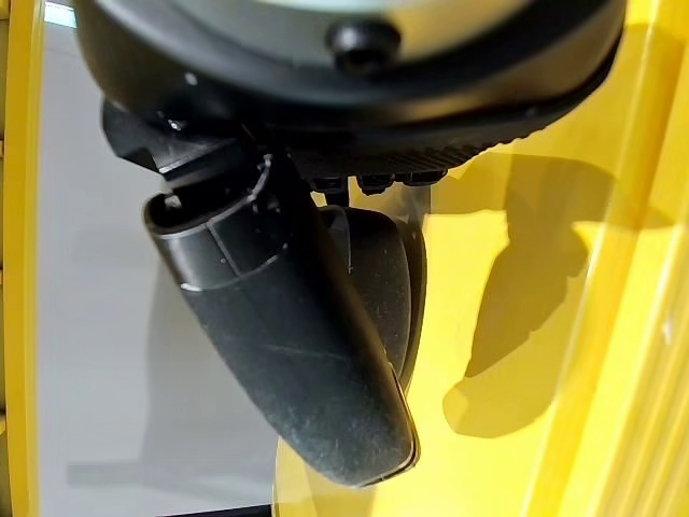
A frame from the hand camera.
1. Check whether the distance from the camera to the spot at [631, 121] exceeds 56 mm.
Yes.
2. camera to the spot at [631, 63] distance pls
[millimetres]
Approx. 83 mm.
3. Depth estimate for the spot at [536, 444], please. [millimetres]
Approx. 99 mm.
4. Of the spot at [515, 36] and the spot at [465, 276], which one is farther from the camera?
The spot at [465, 276].
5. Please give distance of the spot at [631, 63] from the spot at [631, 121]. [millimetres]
Approx. 15 mm.
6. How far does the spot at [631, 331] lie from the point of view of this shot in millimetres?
Approx. 79 mm.
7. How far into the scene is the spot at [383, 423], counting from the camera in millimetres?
Approx. 62 mm.
